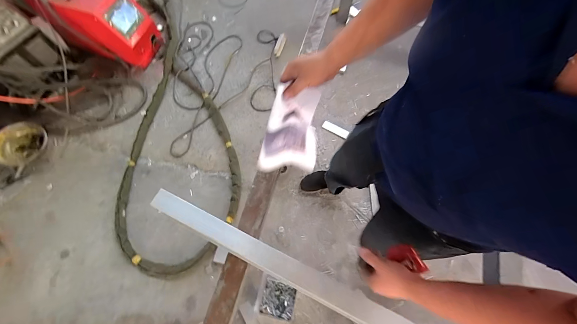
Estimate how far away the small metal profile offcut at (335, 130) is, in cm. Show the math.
Endpoints: (323, 123), (347, 136)
Physical size ≈ 16.7 cm
Size in the image = √((347 - 323)² + (136 - 123)²) = 27 px
Focal length ≈ 250 px
Distance from the camera = focal length × physical size / size in the image = 250 × 16.7 / 27 = 154.6 cm
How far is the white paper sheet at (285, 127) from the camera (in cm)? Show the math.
Endpoints: (290, 81), (277, 169)
Physical size ≈ 21.9 cm
Size in the image = √((290 - 277)² + (169 - 81)²) = 89 px
Distance from the camera = focal length × physical size / size in the image = 250 × 21.9 / 89 = 61.5 cm
